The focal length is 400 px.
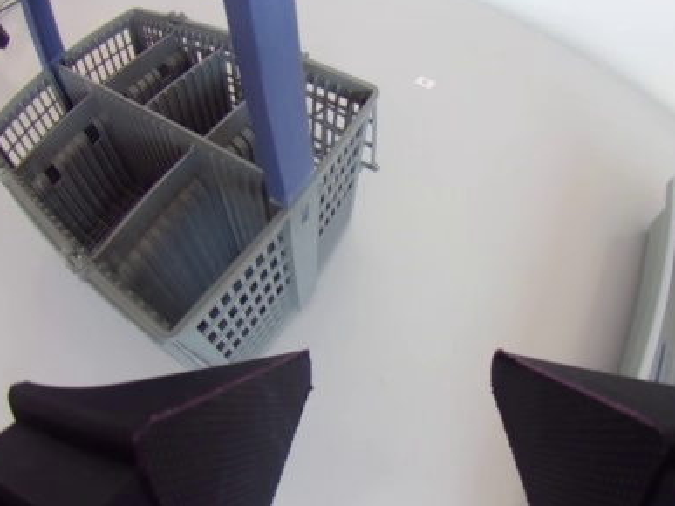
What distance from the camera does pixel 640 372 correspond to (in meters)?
0.19

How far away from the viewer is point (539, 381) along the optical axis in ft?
0.24

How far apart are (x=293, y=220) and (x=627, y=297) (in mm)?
281

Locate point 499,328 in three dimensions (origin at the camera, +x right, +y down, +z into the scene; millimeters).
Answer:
(109, 52, 251)

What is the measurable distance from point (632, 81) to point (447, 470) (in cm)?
58.9

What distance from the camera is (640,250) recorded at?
0.29 meters

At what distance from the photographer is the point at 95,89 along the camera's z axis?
0.19m

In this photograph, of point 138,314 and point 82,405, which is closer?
point 82,405

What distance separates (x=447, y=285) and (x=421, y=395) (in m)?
0.08

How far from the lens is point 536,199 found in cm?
30.6

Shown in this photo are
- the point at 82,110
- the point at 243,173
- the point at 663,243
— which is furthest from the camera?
the point at 663,243

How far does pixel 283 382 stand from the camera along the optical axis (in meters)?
0.09

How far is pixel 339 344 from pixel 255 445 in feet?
0.55

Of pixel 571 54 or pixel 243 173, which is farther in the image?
pixel 571 54

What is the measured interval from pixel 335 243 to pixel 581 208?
0.736 feet

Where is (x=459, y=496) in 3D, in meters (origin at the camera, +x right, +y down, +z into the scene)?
(0.068, 0.147, 0.198)

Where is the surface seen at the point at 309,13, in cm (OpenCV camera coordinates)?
(-4.6, -29.8, 43.1)

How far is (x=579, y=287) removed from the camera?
26.8cm

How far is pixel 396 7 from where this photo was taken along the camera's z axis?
452 millimetres

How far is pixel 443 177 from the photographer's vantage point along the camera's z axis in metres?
0.31

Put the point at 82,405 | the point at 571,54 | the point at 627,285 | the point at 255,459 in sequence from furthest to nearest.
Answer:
the point at 571,54 → the point at 627,285 → the point at 255,459 → the point at 82,405

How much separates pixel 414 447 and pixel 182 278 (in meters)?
0.16
